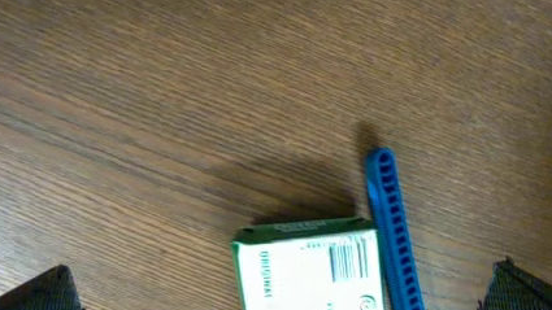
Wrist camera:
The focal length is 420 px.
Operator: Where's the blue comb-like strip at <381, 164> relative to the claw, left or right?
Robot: Right, judging by the image.
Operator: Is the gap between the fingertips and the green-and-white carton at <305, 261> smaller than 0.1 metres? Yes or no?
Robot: yes
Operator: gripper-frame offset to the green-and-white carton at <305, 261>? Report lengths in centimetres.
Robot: Shift 0.8 centimetres right, 3.6 centimetres down and 4.8 centimetres forward.
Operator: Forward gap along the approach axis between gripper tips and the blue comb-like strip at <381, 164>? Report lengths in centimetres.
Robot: Roughly 8.0 centimetres ahead of the tips.
